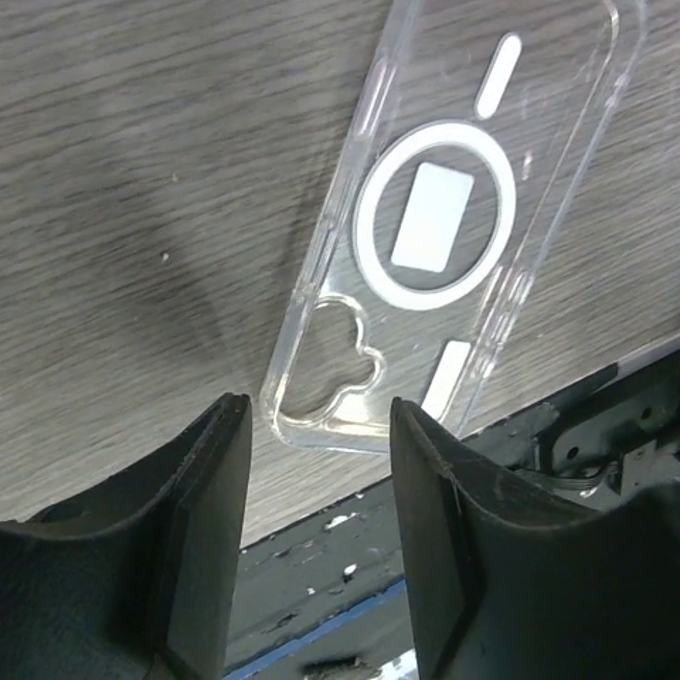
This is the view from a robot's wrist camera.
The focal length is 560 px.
1. For alignment with the case, would you move the gripper left or right?
right
2. What distance along the pointing axis separates the jaws from the case in meters?
0.070 metres
